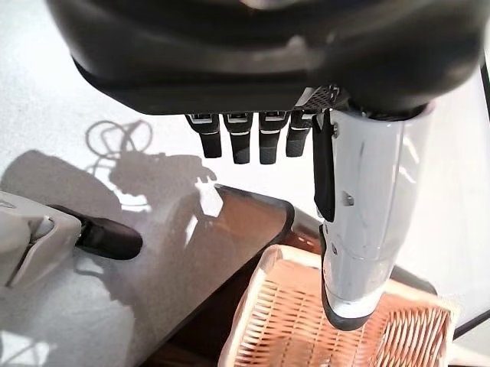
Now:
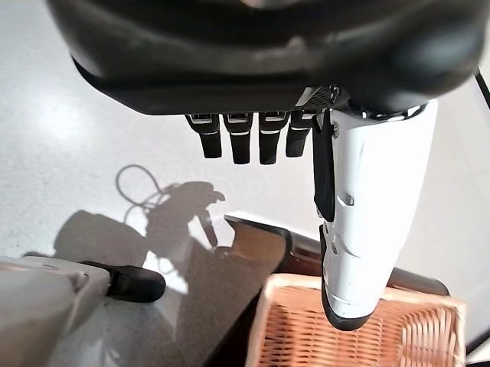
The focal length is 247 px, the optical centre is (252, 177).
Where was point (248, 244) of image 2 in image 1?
[235, 217]
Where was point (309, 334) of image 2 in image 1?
[294, 315]
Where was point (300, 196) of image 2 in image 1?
[295, 177]
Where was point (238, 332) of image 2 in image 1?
[212, 304]
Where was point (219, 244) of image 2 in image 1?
[204, 212]
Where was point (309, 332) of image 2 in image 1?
[294, 314]
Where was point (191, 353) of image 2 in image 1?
[159, 317]
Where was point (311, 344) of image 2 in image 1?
[295, 326]
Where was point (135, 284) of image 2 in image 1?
[108, 239]
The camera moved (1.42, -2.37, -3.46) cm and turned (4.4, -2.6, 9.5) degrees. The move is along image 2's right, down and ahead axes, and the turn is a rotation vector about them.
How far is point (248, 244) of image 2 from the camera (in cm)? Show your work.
Match in image 1: (235, 217)
Lens distortion: small
With the camera's turn undone = (235, 217) rotated by (-4.4, 2.6, -9.5) degrees = (255, 238)
Parallax in x = 255 - 248 = 7 px, too small to triangulate
Estimated depth ≈ 61.2 cm
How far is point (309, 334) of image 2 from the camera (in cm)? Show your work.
Match in image 1: (294, 315)
Lens distortion: small
With the camera's turn undone = (294, 315) rotated by (-4.4, 2.6, -9.5) degrees = (333, 332)
Parallax in x = 333 - 309 = 24 px
Pixels from centre = 333 - 252 = 81 px
Depth = (focal length · move right - pixels from centre · move ahead) / parallax = (247 · 1.42 - 81 · (-3.46)) / 24 = (350.74 - (-280.26)) / 24 = 631 / 24 = 26.3 cm
